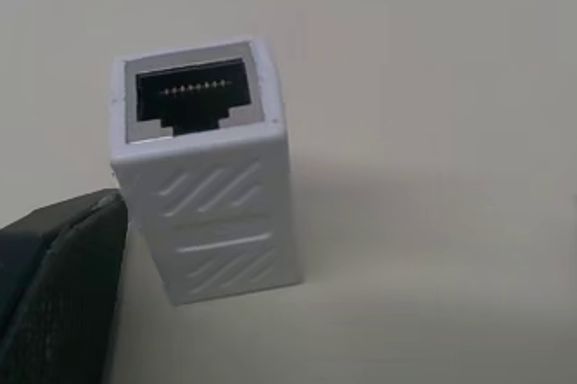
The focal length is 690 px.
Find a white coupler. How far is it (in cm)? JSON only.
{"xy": [202, 170], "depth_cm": 8.4}
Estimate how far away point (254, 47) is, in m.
0.092
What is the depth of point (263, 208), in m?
0.091
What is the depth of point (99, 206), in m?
0.092
